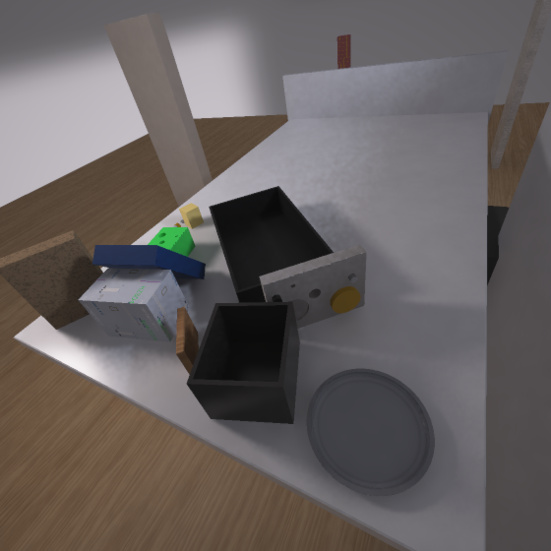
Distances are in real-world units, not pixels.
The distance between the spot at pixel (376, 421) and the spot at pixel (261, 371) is 16 cm.
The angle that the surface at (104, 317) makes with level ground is 90°.
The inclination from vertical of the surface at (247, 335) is 0°.
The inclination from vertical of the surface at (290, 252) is 90°.
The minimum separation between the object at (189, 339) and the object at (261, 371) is 3 cm.
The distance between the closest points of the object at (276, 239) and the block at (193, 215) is 6 cm.
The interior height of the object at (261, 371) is 9 cm.
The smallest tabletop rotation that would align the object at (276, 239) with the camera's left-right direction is 72°.
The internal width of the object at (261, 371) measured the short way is 10 cm.
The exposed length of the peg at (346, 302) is 1 cm.
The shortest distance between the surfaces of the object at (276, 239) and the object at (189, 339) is 8 cm.
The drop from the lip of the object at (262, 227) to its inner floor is 6 cm.
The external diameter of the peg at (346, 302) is 5 cm.
